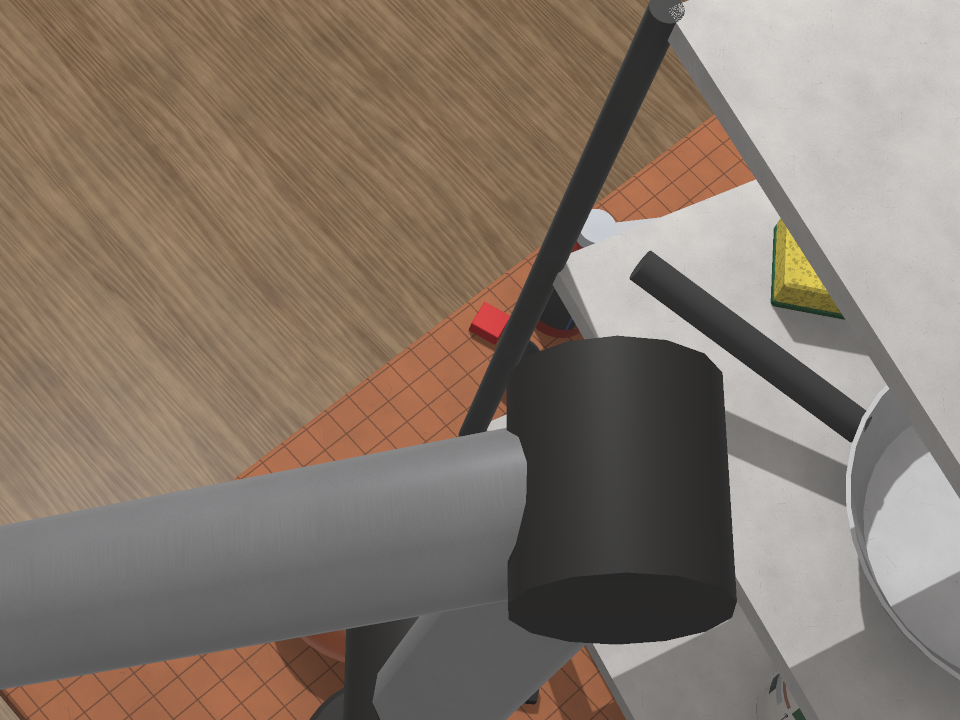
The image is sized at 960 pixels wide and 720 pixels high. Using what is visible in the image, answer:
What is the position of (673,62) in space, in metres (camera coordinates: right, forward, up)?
(0.282, 2.705, 0.434)

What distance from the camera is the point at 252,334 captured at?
239.3 centimetres

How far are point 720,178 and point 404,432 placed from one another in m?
0.377

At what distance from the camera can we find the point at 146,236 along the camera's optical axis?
2.425 m

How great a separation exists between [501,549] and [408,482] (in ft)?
0.169

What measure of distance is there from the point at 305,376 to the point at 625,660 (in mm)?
1070

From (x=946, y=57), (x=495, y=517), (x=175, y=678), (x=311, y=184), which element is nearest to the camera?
(x=495, y=517)

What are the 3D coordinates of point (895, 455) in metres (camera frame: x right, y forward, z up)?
(0.265, 1.181, -0.061)

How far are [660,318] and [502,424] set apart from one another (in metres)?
0.283

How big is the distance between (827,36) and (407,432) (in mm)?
584

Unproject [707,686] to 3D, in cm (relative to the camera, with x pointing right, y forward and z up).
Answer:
(17.0, 138.9, -24.5)

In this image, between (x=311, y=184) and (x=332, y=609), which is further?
(x=311, y=184)

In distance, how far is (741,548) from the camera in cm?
113.7

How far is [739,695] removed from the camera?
1.390 m

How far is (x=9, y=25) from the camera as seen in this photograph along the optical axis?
2.524m

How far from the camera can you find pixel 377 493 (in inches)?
32.22

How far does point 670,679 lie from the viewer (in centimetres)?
138.5

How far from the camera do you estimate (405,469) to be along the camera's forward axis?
824 mm

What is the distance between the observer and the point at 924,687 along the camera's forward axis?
44.10 inches

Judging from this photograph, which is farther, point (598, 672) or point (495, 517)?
point (598, 672)

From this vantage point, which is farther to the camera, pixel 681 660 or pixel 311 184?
pixel 311 184

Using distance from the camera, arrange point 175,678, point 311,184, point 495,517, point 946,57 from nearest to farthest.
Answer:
point 495,517, point 946,57, point 175,678, point 311,184

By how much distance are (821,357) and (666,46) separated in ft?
1.019
